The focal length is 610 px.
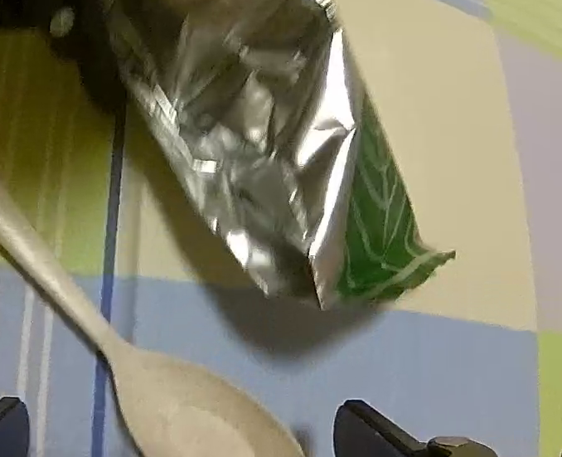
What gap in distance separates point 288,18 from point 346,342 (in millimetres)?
93

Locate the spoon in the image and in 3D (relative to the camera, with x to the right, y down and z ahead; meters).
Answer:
(217,449), at (-0.014, 0.054, 0.144)

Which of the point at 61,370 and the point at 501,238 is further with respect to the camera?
the point at 501,238

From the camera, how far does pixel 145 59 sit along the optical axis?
137 millimetres

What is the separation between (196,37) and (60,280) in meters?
0.067

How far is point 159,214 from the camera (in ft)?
0.544

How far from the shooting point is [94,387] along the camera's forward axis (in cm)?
14.6

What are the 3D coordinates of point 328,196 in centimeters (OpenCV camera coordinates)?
(1.1, -0.7, 13.9)

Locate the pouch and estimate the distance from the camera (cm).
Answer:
(249, 103), 13.8 cm

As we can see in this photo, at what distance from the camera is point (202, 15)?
138 millimetres

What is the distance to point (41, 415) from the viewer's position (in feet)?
0.454

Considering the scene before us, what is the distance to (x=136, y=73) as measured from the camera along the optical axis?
0.138 m

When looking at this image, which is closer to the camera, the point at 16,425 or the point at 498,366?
the point at 16,425

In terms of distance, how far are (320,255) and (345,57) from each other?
0.050m

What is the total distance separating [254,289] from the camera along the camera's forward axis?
0.173 metres

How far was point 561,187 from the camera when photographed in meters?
0.249

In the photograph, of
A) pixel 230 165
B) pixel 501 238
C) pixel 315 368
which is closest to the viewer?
pixel 230 165

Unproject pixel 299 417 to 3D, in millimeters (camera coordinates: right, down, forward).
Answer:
(6, 53, 169)

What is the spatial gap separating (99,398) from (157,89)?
0.252ft
